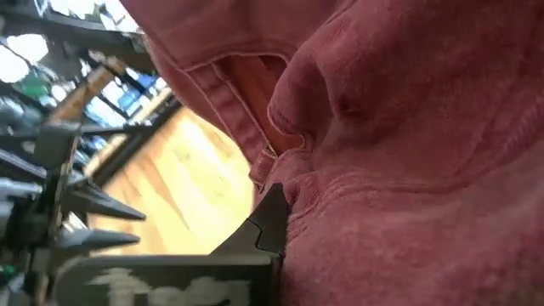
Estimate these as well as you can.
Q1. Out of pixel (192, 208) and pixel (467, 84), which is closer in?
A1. Pixel (467, 84)

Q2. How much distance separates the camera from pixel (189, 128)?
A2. 58.6 cm

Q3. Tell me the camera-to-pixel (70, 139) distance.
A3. 25.6 cm

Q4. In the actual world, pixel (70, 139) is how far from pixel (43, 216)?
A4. 7.5 cm

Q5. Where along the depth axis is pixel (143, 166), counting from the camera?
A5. 60.0 cm

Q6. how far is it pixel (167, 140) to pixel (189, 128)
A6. 6.2 cm

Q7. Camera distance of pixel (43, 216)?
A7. 25.4 cm

